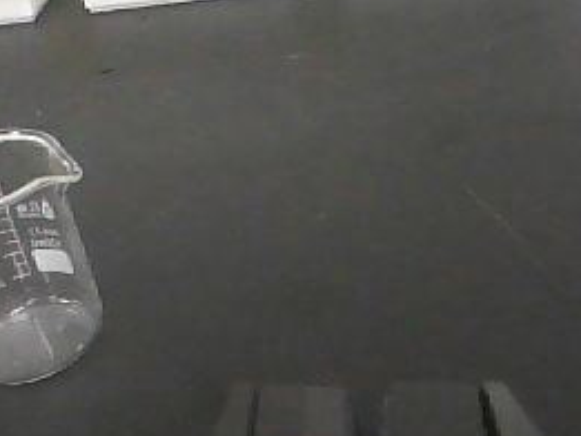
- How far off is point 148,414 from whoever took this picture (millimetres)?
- Roughly 367mm
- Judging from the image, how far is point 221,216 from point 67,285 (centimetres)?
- Roughly 9.1cm
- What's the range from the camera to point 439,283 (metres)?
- Roughly 0.398m
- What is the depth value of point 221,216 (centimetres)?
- Roughly 46.4cm
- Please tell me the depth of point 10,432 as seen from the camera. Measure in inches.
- Roughly 14.7in
